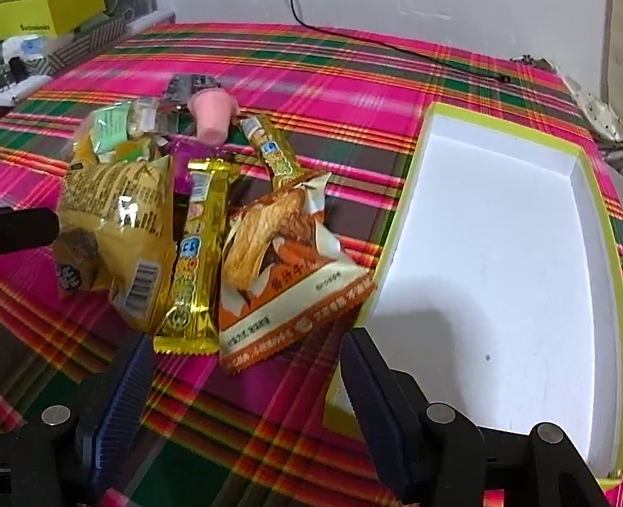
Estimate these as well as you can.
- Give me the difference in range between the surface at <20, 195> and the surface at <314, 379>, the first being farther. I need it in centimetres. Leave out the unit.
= 10.0
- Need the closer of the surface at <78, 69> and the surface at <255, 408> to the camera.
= surface at <255, 408>
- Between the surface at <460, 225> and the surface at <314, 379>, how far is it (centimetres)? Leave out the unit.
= 14.7
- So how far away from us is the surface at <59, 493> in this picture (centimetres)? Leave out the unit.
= 4.8
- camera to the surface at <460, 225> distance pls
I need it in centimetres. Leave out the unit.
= 26.1
